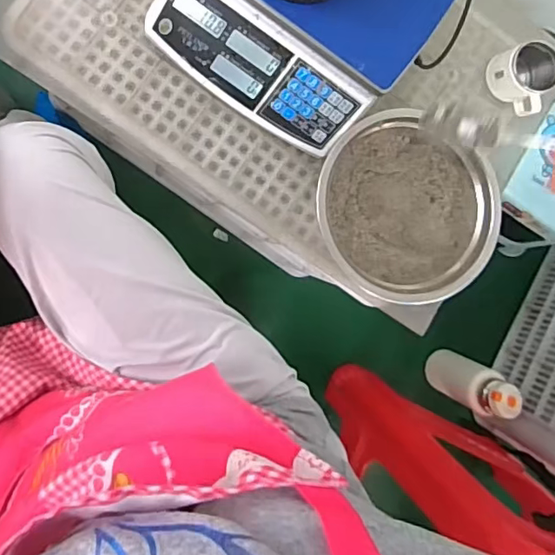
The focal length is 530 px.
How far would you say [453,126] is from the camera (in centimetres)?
51.8

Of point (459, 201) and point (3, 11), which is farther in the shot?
point (459, 201)

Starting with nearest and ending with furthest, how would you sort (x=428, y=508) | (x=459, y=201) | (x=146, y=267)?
(x=146, y=267) → (x=459, y=201) → (x=428, y=508)

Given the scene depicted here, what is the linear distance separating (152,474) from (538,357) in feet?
3.025

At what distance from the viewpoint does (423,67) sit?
26.28 inches

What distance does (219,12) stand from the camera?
52.6 centimetres

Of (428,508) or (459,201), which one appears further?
(428,508)

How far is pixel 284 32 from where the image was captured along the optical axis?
0.536 metres

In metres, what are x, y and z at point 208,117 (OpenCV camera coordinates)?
(-0.089, -0.204, 0.624)

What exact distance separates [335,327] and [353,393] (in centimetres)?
14.5

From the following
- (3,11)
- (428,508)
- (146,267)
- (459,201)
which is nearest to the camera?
(146,267)

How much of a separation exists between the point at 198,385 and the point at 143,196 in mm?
626

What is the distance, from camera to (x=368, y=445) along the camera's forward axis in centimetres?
93.6

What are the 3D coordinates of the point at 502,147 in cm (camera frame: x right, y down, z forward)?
(29.9, -18.4, 71.8)

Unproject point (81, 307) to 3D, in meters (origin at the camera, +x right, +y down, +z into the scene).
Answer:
(-0.183, 0.023, 0.482)

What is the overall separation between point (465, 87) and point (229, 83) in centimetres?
33.2

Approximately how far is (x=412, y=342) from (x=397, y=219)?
19.97 inches

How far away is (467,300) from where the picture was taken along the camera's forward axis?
1.121 metres

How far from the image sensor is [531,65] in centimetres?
69.3

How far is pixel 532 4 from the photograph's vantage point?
42.73 inches

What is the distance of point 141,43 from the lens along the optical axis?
0.589m

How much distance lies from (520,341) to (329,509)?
986 mm
